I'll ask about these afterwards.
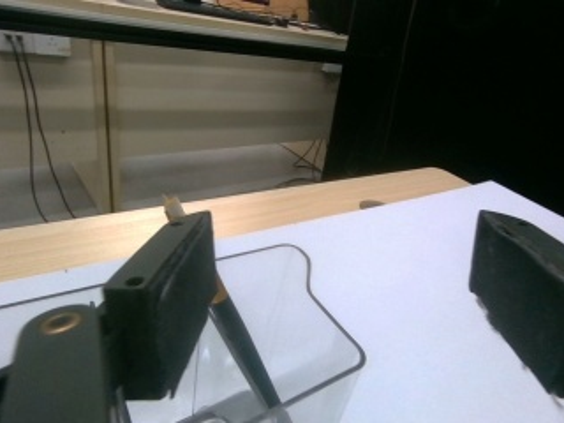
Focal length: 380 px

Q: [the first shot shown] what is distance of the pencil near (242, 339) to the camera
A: It's 5.8 inches away.
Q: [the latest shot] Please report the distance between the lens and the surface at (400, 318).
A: I'd estimate 11.5 inches.
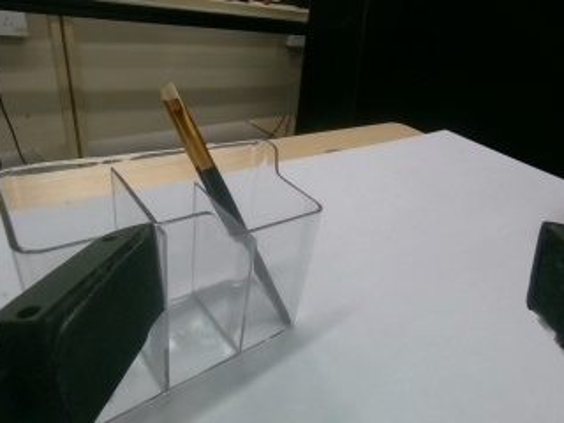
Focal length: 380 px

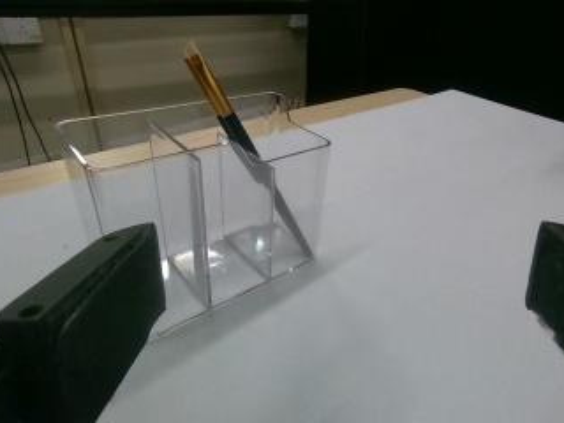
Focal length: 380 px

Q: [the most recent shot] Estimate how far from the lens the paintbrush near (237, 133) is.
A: That's 8.7 inches.
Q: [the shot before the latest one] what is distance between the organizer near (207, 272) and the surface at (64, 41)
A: About 53.3 inches.
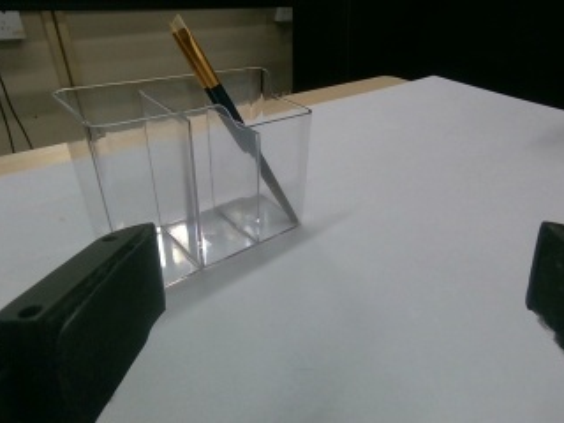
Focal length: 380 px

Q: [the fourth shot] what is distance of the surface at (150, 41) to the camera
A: Close to 58.1 inches.
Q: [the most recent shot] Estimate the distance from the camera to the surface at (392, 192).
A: Approximately 13.0 inches.
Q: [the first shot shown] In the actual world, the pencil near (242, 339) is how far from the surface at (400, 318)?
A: Around 7.3 inches.
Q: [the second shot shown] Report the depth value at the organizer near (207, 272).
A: It's 6.5 inches away.
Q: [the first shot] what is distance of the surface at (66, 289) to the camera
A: The depth is 10.4 inches.
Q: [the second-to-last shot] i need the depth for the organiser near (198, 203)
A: It's 7.1 inches away.
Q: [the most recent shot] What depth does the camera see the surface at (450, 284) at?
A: 9.2 inches from the camera.
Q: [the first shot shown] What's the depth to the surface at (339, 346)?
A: I'd estimate 6.1 inches.
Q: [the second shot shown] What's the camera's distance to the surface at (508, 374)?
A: I'd estimate 8.9 inches.
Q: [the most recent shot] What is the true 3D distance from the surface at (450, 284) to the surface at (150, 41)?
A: About 60.6 inches, straight-line.
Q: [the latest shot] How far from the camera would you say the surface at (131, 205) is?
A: Close to 7.4 inches.
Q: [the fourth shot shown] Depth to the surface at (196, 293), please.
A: The surface at (196, 293) sits about 8.8 inches away.
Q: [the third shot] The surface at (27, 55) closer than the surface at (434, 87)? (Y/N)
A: Y.
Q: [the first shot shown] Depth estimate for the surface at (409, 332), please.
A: 11.0 inches, roughly.
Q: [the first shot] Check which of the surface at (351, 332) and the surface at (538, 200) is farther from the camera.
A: That's the surface at (538, 200).
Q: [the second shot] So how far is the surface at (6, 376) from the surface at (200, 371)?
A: Best guess: 6.0 inches.
